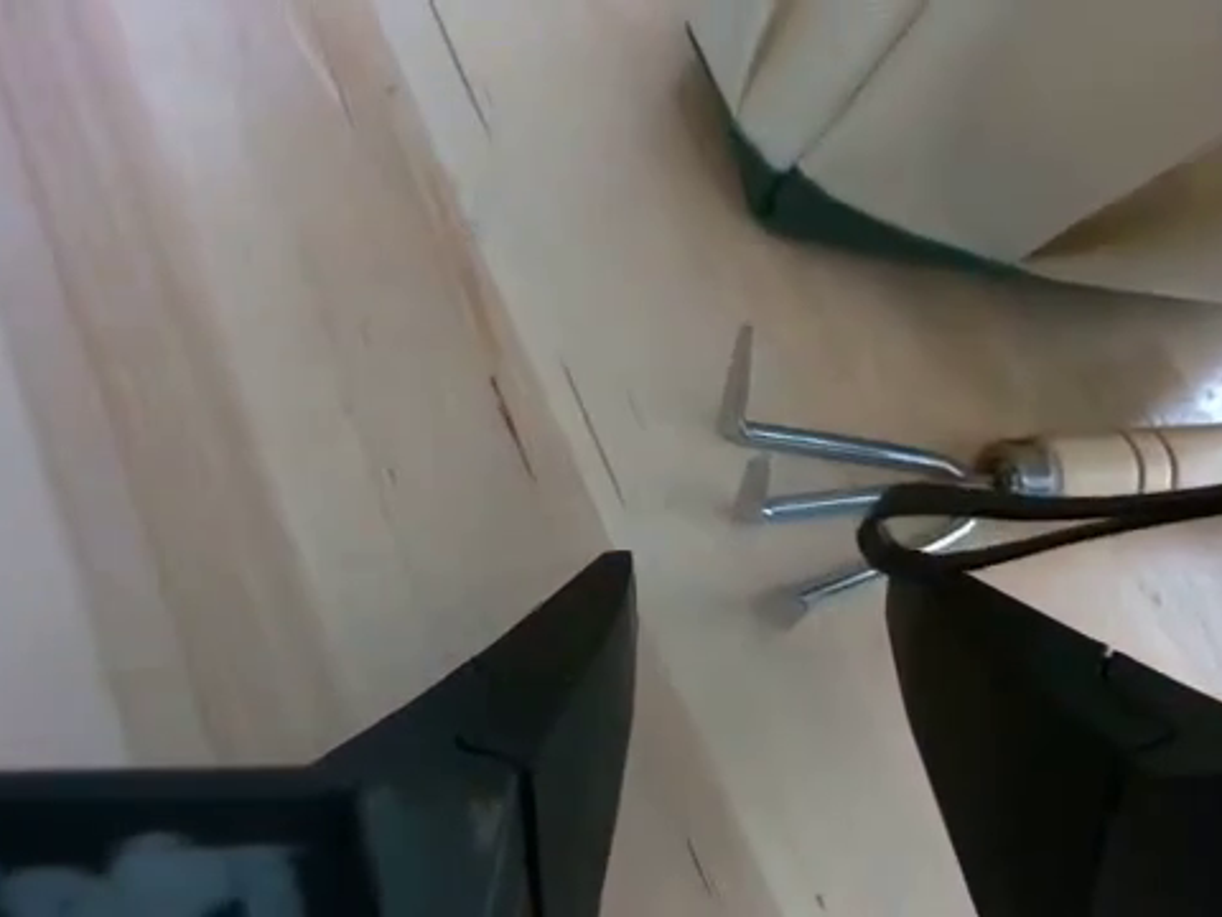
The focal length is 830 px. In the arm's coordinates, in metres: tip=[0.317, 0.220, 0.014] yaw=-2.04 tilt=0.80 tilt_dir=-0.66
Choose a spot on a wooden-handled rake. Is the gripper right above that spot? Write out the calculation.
Wooden-handled rake: at (1088, 472)
Going straight down, the gripper lands at: (737, 634)
Offset right in the picture: about 0.062 m
Offset up in the picture: about 0.029 m
Picture right, in the arm's axes = (cos(yaw), sin(yaw)) = (cos(-2.04), sin(-2.04)) = (-0.452, -0.892)
Picture up, in the arm's axes = (-sin(yaw), cos(yaw)) = (0.892, -0.452)
Move = offset right * picture right + offset up * picture up = 0.062 * (-0.452, -0.892) + 0.029 * (0.892, -0.452) = (-0.002, -0.068) m
Goal = tip + move = (0.317, 0.220) + (-0.002, -0.068) = (0.315, 0.152) m
Distance to move = sqrt((-0.002)^2 + (-0.068)^2) = 0.068 m
Lined up (within 0.02 m)? 0.068 >= 0.02, so no
